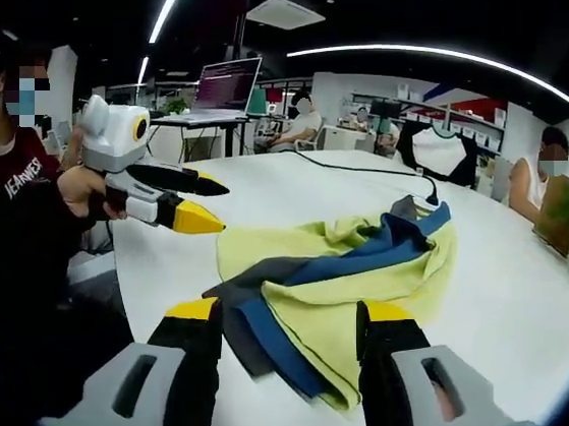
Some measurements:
**Question:** does the plug block at (433, 199) sit closer to the lens than the laptop at (227, 88) does
Return a boolean.
**Answer:** True

**Question:** Which object has the greater depth, the surface at (421, 300) or the surface at (253, 218)?
**Answer:** surface at (253, 218)

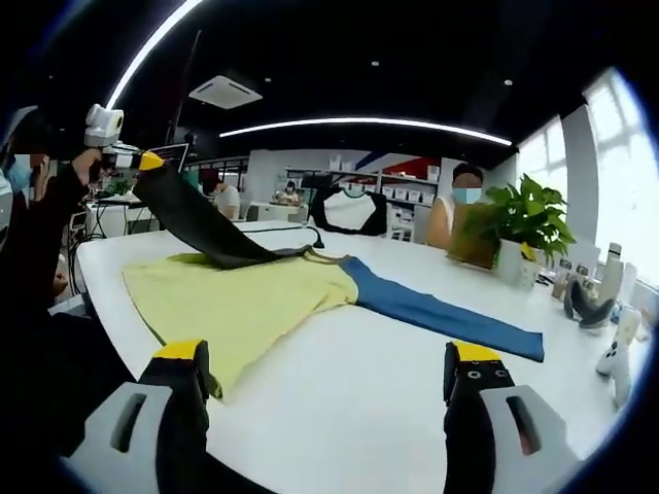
**Question:** does the white table at (340, 401) sit closer to the lens than the seated person at (440, 224) does
Return a boolean.
**Answer:** True

**Question:** Which object has the greater depth, the black-and-white shirt at (345, 214) or the surface at (318, 118)?
**Answer:** surface at (318, 118)

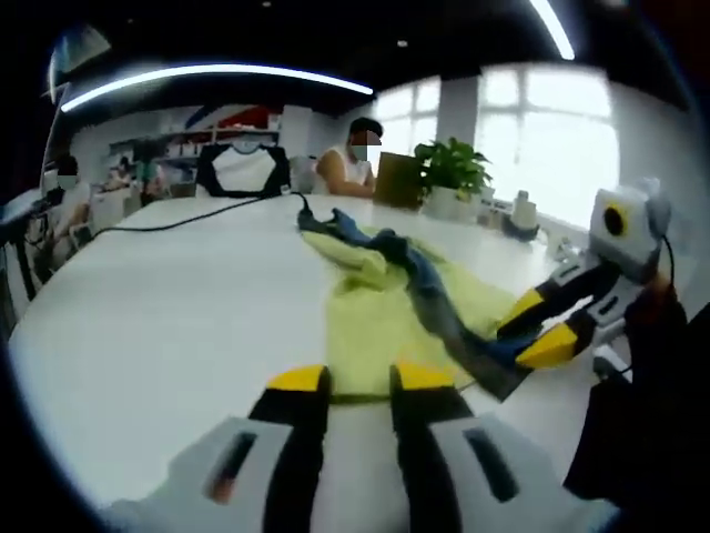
**Question:** does the plain white table at (166, 311) sit closer to the lens than the surface at (409, 404) does
Return a boolean.
**Answer:** False

**Question:** Which object has the greater depth, the surface at (476, 309) or the surface at (204, 174)?
**Answer:** surface at (204, 174)

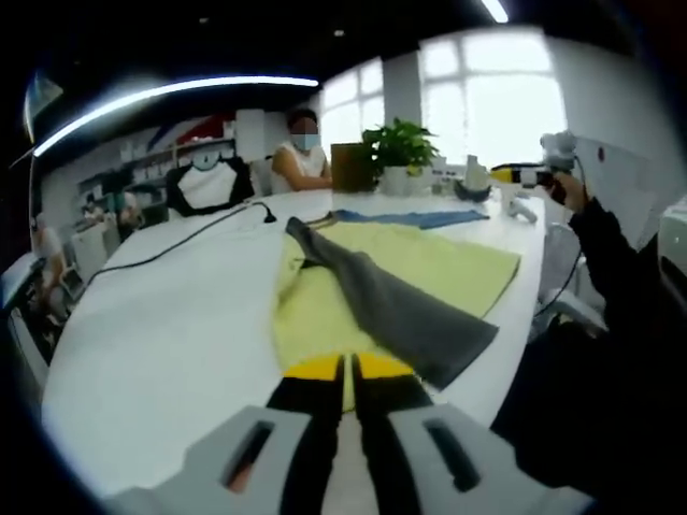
**Question:** does the surface at (390, 339) sit closer to the lens than the garment at (452, 273) does
Return a boolean.
**Answer:** True

**Question:** Which object has the greater depth, the surface at (520, 361) or the surface at (275, 116)?
**Answer:** surface at (275, 116)

